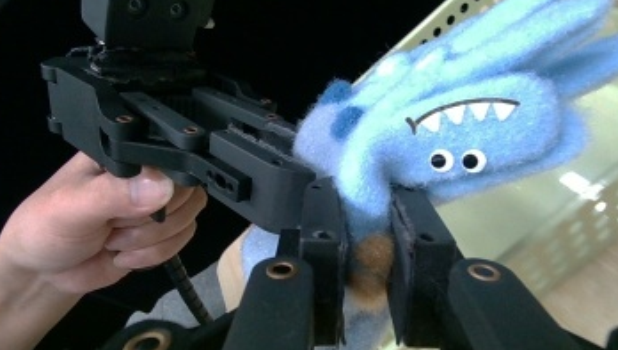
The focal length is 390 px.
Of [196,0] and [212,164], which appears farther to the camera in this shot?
[196,0]

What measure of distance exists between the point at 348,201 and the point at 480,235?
9.01 inches

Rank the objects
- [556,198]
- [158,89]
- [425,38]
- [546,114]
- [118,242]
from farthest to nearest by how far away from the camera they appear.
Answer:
[425,38]
[556,198]
[118,242]
[158,89]
[546,114]

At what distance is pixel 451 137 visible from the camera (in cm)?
8.4

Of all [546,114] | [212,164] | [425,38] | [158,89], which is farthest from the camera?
[425,38]

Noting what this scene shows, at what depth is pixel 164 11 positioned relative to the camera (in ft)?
0.582

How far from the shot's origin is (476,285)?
0.180ft

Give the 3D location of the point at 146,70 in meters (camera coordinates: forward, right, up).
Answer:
(0.176, -0.073, 0.047)

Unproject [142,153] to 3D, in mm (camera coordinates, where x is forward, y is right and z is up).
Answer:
(134, -57, 7)

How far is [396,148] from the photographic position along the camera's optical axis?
0.086m

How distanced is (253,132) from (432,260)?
0.395ft

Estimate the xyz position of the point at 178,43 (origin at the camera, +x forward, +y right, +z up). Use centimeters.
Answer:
(19.3, -6.4, 6.5)

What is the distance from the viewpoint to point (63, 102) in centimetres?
16.2

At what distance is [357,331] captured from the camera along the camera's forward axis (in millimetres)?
86

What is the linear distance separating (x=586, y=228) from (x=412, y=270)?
18.6 cm

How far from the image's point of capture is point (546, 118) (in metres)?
0.080

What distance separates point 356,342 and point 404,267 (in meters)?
0.028

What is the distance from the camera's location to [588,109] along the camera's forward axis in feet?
0.921

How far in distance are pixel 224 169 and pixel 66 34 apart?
0.719 metres

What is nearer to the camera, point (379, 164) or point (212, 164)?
point (379, 164)

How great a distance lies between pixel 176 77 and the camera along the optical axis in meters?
0.179

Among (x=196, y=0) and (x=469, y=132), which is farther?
(x=196, y=0)

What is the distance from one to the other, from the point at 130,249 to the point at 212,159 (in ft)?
0.333
